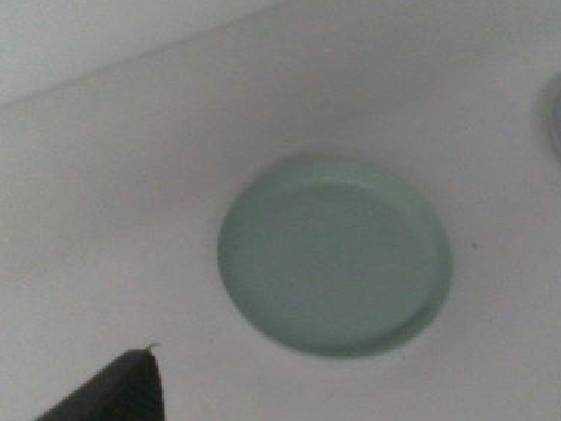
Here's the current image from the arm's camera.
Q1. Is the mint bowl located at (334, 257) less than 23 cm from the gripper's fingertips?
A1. No

